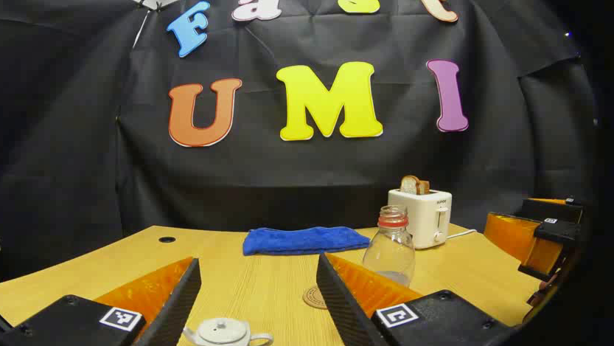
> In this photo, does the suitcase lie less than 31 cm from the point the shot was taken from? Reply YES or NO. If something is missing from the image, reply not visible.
not visible
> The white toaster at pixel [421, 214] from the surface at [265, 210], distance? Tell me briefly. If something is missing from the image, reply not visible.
roughly 49.7 cm
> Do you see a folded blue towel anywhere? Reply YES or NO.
YES
